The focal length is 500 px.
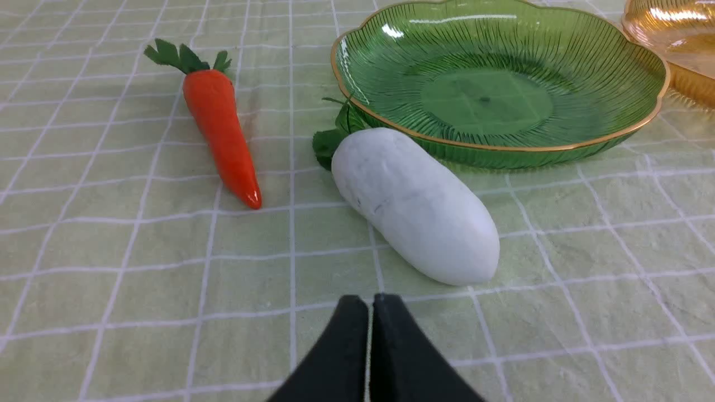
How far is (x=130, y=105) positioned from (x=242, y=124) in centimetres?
9.9

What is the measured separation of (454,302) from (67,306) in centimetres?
20.2

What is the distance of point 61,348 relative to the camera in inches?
9.68

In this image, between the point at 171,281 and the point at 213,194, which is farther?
the point at 213,194

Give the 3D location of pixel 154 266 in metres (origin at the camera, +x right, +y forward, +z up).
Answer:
(-0.116, 0.285, -0.033)

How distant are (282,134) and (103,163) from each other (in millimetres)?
127

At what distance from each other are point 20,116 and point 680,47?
0.578m

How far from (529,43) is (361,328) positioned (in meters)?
0.426

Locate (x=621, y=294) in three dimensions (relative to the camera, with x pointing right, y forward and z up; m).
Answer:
(0.139, 0.268, -0.046)

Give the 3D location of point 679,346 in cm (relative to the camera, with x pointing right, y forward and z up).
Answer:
(15.5, 24.6, -6.7)

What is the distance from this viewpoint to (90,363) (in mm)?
240

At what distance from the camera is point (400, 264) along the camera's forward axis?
0.285 m

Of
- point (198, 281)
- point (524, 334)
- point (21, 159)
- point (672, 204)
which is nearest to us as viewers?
point (524, 334)

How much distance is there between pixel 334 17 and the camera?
0.543m

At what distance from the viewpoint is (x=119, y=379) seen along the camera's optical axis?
0.234 metres

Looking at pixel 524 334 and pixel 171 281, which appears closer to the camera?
pixel 524 334

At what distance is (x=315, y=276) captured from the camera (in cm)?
27.9

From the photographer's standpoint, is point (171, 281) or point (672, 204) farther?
point (672, 204)

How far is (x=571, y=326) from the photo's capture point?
0.833 ft

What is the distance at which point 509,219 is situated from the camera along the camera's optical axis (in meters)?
0.310

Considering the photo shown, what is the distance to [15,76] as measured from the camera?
17.80 inches

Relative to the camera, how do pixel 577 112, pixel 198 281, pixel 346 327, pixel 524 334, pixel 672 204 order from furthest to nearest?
pixel 577 112 → pixel 672 204 → pixel 198 281 → pixel 524 334 → pixel 346 327

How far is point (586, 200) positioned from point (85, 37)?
49.0 centimetres
